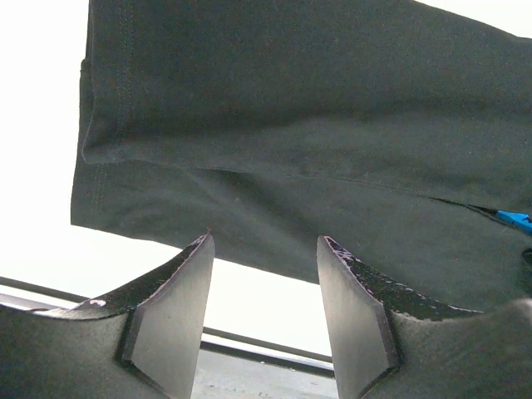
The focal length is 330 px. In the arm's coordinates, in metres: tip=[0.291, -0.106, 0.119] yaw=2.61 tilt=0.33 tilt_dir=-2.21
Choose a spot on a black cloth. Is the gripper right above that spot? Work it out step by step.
Black cloth: pixel (274, 125)
Spot straight below the gripper: (255, 169)
Offset right in the picture: about 0.014 m
Offset up in the picture: about 0.028 m
Picture right, in the arm's axes = (cos(yaw), sin(yaw)) = (cos(2.61), sin(2.61)) = (-0.862, 0.507)
Picture up, in the arm's axes = (-sin(yaw), cos(yaw)) = (-0.507, -0.862)
Move = offset right * picture right + offset up * picture up = 0.014 * (-0.862, 0.507) + 0.028 * (-0.507, -0.862) = (-0.026, -0.017) m
New position = tip + move = (0.291, -0.106) + (-0.026, -0.017) = (0.265, -0.123) m
Distance to move = sqrt((-0.026)^2 + (-0.017)^2) = 0.031 m
Lined up (within 0.02 m)? 0.031 >= 0.02, so no
